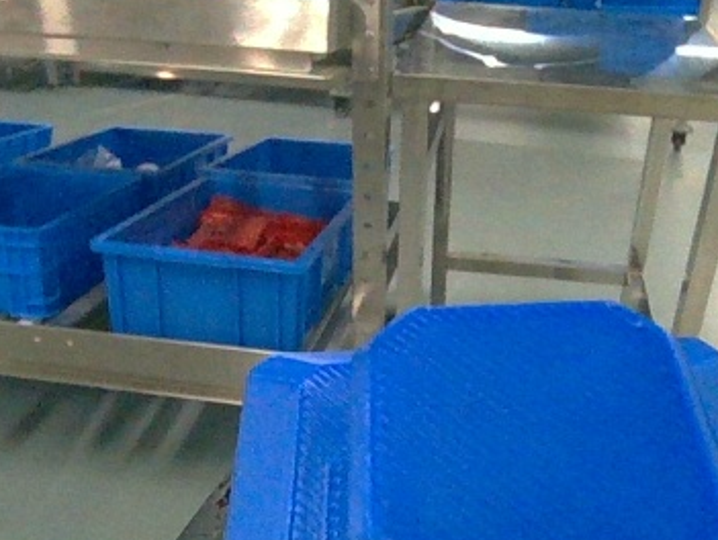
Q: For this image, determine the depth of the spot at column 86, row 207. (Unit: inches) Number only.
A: 60.9
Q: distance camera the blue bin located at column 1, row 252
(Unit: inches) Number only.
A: 55.9
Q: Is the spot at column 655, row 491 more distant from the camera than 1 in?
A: Yes.
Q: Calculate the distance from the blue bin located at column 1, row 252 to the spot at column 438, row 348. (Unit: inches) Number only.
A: 58.2
